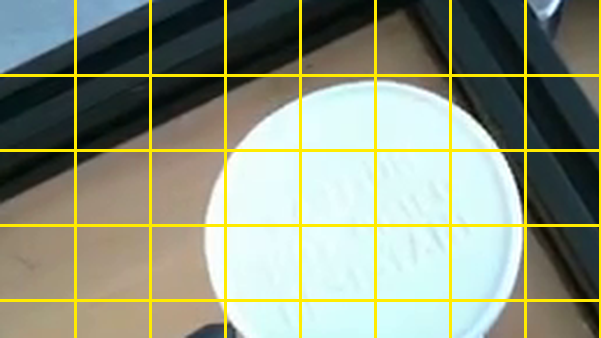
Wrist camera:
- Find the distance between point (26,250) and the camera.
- 18.9 centimetres.
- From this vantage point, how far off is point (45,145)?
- 18.2 centimetres.
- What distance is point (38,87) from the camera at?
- 18.2 centimetres.
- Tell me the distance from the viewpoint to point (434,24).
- 17.3 centimetres.
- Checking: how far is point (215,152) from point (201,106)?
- 1.4 centimetres.
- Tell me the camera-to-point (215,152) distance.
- 18.9 centimetres.
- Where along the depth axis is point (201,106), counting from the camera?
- 19.4 centimetres.
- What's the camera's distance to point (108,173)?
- 19.2 centimetres.
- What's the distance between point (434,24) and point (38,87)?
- 9.4 centimetres.
